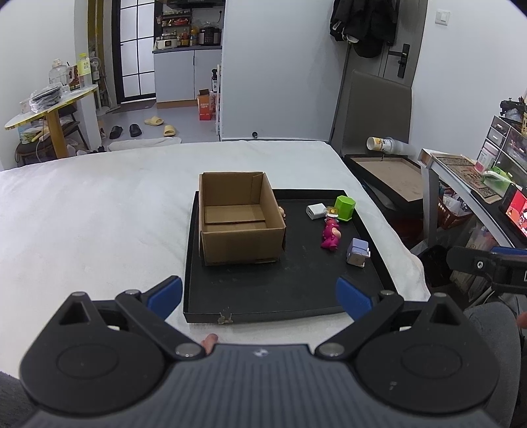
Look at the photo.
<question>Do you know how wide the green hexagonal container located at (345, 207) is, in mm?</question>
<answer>52</answer>
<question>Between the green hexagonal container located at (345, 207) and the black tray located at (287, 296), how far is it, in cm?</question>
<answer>27.9</answer>
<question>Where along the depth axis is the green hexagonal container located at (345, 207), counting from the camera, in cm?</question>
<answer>59.1</answer>
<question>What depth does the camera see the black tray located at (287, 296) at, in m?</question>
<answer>0.446</answer>
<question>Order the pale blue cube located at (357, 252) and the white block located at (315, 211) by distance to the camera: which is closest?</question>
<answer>pale blue cube</answer>
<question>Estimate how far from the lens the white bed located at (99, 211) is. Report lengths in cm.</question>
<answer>58.1</answer>
